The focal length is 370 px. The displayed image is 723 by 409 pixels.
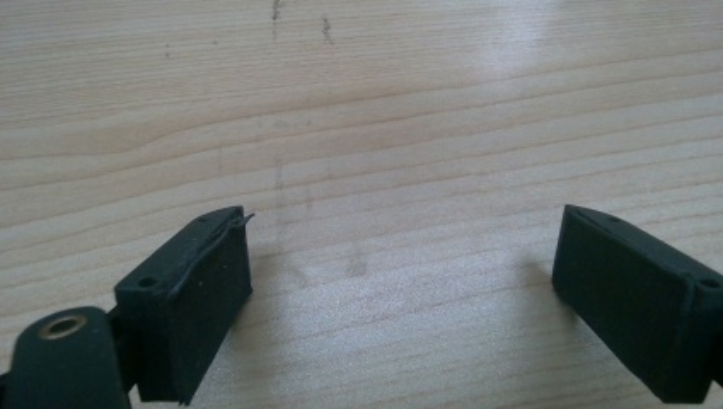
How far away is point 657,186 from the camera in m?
0.119

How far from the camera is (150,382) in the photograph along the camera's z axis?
0.203ft

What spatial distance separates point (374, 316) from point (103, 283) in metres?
0.079

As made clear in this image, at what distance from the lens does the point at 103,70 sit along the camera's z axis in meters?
0.144

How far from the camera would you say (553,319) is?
0.101 m

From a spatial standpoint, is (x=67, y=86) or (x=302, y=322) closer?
(x=302, y=322)

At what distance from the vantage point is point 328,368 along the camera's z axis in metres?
0.097

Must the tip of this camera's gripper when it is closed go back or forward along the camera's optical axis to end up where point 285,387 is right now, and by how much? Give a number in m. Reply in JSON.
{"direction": "back", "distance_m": 0.019}

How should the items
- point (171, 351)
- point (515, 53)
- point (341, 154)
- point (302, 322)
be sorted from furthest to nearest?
point (515, 53) → point (341, 154) → point (302, 322) → point (171, 351)

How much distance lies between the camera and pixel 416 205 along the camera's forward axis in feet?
0.379

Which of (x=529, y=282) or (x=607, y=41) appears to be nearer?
(x=529, y=282)

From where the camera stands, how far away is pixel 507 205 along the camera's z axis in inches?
4.56

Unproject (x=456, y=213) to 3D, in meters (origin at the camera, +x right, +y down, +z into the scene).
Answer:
(0.029, 0.003, 0.114)

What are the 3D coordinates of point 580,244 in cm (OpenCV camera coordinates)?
(4.8, 0.9, 8.1)

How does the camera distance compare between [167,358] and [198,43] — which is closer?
[167,358]

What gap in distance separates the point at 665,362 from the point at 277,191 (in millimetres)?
102

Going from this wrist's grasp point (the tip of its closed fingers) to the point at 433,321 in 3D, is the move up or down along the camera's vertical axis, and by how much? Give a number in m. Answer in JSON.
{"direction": "down", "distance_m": 0.024}

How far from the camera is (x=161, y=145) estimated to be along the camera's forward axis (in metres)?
0.128

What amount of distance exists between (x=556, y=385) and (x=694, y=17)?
16.4cm

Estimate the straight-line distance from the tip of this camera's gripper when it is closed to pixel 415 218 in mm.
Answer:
7

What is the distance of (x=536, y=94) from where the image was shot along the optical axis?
0.136m

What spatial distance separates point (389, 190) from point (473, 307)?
0.043 metres

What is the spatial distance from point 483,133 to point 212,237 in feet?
0.312

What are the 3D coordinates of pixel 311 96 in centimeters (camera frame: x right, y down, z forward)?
(-1.9, -4.0, 13.6)

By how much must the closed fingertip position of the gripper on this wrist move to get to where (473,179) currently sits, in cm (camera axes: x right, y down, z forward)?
(2.6, -1.6, 0.6)

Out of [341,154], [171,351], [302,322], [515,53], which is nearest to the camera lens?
[171,351]

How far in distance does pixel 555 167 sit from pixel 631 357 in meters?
0.068
